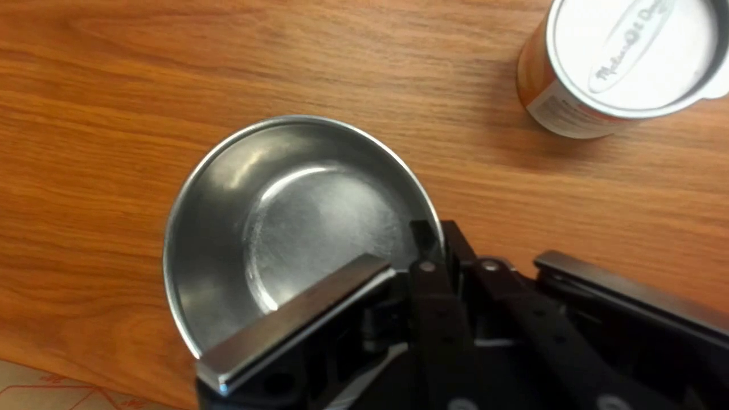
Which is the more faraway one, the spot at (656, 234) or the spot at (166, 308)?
Probably the spot at (166, 308).
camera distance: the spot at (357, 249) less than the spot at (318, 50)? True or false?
True
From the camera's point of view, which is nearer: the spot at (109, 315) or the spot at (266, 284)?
Closer: the spot at (266, 284)
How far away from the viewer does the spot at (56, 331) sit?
Roughly 275 mm from the viewpoint.
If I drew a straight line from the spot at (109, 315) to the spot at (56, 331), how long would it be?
Roughly 40 mm.
